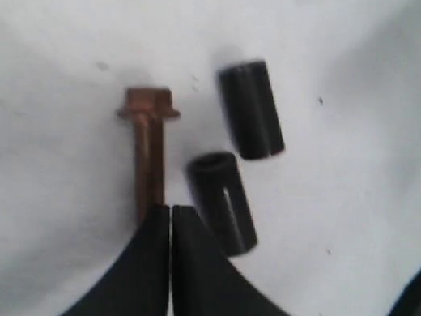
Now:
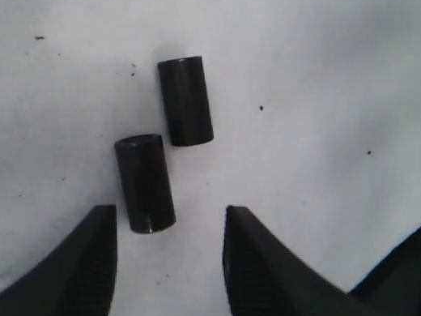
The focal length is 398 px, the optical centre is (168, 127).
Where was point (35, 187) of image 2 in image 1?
[61, 206]
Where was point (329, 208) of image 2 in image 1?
[379, 158]
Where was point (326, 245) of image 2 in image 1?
[379, 197]
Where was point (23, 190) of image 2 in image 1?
[48, 212]
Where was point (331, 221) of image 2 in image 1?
[382, 172]
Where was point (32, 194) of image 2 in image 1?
[60, 214]
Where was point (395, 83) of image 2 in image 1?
out of view
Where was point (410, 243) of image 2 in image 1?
out of view
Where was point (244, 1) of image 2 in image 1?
out of view
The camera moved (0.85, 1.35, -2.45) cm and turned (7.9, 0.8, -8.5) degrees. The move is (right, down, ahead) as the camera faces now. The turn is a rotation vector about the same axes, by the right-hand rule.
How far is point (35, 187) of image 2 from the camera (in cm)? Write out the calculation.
In image 1: (61, 206)
Lens distortion: small
Without the rotation = (61, 206) rotated by (-7.9, -0.8, 8.5) degrees = (36, 247)
Parallax in y = 247 - 187 = 60 px
Pixels from centre = 247 - 127 = 120 px
Depth = (focal length × move down - pixels from centre × move ahead) / parallax = (398 × 1.35 - 120 × (-2.45)) / 60 = (537.3 - (-294)) / 60 = 831.3 / 60 = 13.9 cm
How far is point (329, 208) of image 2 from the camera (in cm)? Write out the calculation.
In image 1: (379, 158)
Lens distortion: small
Without the rotation = (379, 158) rotated by (-7.9, -0.8, 8.5) degrees = (366, 245)
Parallax in x = 366 - 329 = 37 px
Pixels from centre = 366 - 168 = 198 px
Depth = (focal length × move right - pixels from centre × move ahead) / parallax = (398 × 0.85 - 198 × (-2.45)) / 37 = (338.3 - (-485.1)) / 37 = 823.4 / 37 = 22.3 cm
